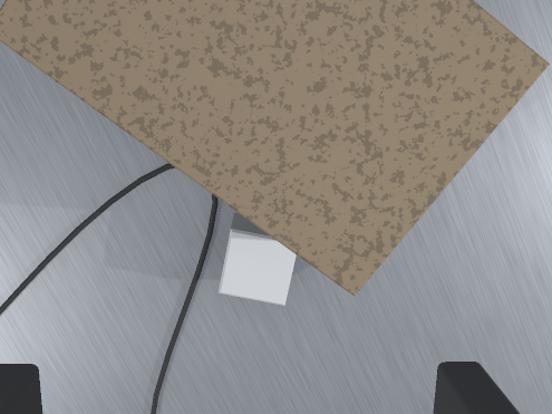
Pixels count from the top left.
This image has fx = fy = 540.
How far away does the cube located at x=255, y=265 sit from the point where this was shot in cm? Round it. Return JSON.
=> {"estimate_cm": 26}
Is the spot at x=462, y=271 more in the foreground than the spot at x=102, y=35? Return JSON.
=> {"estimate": false}
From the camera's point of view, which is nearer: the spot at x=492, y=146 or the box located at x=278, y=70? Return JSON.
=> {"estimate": "box located at x=278, y=70"}
